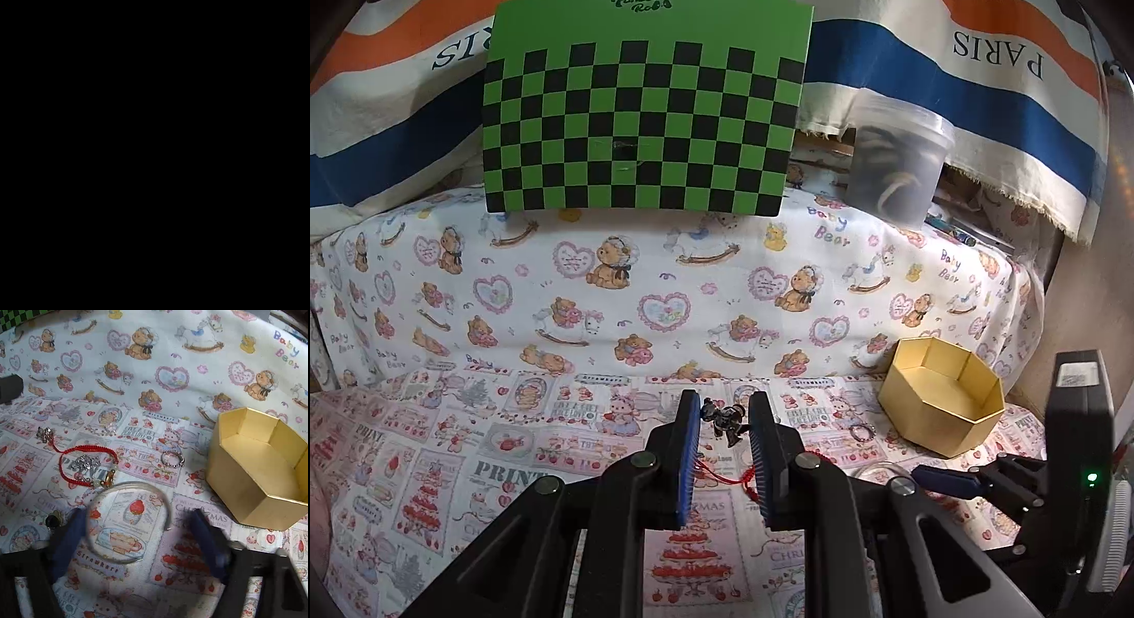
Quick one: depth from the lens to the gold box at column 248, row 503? around 0.101 m
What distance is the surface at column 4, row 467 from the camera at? around 0.130 m
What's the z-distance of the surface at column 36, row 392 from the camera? around 0.219 m
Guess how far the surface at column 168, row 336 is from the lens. around 0.129 m
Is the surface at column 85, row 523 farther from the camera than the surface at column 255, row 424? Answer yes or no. no
